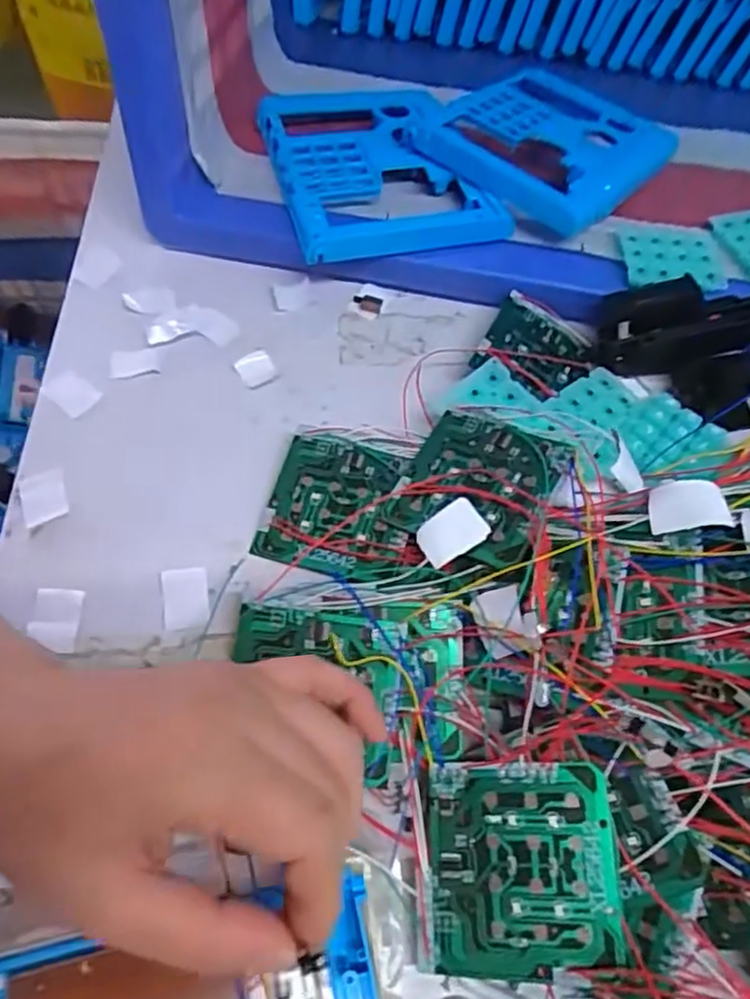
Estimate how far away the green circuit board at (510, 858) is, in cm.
25.5
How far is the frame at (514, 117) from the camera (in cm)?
46.6
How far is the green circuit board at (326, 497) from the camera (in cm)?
32.7
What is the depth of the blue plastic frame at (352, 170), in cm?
44.6
